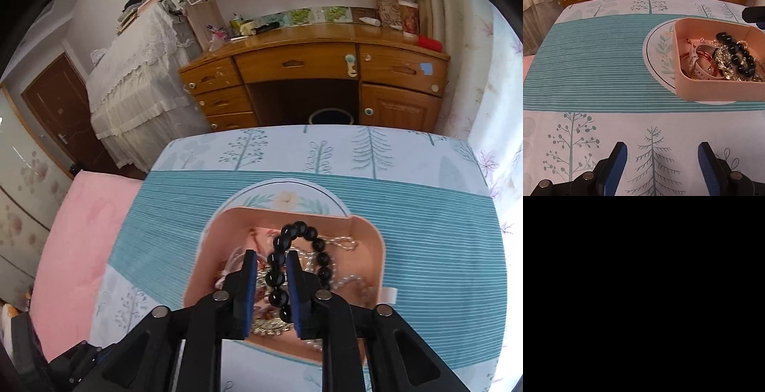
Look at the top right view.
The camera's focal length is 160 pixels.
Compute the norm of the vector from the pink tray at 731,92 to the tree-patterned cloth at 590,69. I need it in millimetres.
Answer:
206
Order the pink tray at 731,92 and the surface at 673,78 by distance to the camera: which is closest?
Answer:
pink tray at 731,92
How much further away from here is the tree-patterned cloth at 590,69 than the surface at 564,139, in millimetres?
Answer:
54
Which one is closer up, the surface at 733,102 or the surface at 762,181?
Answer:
surface at 762,181
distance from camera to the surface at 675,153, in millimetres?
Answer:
168
